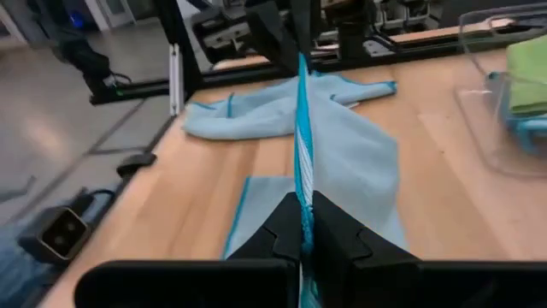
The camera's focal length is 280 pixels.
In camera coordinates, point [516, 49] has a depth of 0.39 m.
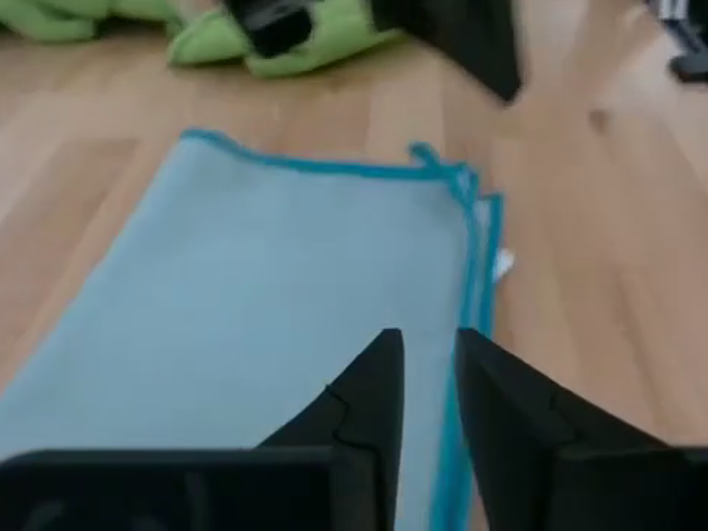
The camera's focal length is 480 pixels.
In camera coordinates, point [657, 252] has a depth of 0.22 m.
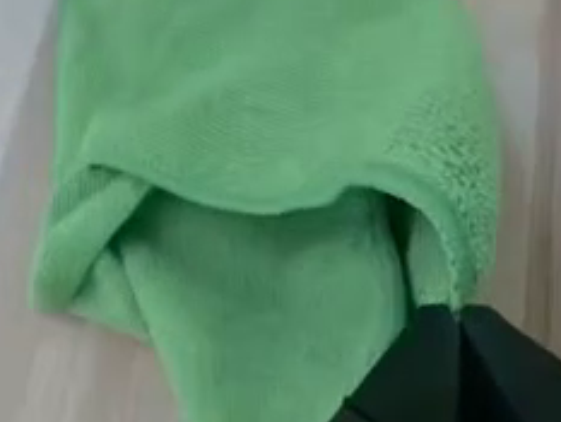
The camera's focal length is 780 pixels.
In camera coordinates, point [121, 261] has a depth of 0.29 m.
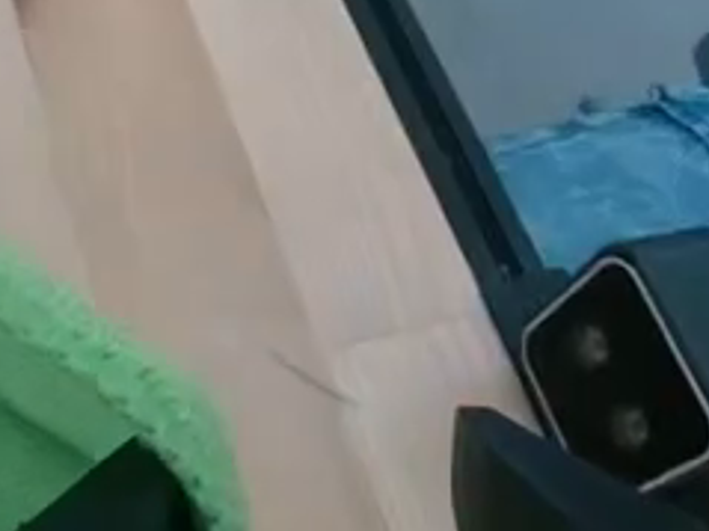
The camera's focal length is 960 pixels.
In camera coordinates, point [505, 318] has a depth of 0.24 m.
